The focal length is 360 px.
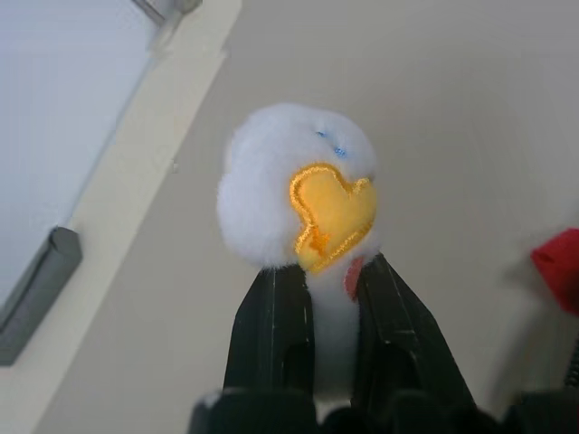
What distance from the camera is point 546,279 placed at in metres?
0.115

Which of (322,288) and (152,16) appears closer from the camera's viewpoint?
(322,288)

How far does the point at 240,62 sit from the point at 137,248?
0.215m

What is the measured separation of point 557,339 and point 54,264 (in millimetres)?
454

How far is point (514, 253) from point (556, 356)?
0.123ft

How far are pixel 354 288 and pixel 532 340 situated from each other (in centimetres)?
9.3

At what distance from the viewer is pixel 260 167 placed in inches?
2.97

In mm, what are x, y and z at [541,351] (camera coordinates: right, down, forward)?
(85, 45, 120)

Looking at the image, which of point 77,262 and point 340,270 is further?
point 77,262

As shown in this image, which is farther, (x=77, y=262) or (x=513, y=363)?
(x=77, y=262)

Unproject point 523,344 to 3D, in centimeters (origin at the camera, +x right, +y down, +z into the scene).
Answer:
(8.1, 4.4, 12.3)

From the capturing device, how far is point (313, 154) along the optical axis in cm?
7.7

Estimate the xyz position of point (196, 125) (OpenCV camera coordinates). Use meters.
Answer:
(-0.097, -0.098, 0.376)

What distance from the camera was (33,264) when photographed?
1.298 feet

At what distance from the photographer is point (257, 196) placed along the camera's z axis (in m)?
0.074

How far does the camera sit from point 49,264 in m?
0.395

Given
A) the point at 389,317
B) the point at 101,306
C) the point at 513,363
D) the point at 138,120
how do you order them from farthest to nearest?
the point at 138,120
the point at 101,306
the point at 513,363
the point at 389,317

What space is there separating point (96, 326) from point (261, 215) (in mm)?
356

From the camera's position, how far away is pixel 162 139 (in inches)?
16.47

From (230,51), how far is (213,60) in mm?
30

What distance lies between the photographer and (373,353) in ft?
0.202

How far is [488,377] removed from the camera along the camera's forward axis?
0.414 ft

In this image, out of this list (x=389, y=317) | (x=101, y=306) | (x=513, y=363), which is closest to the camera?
(x=389, y=317)
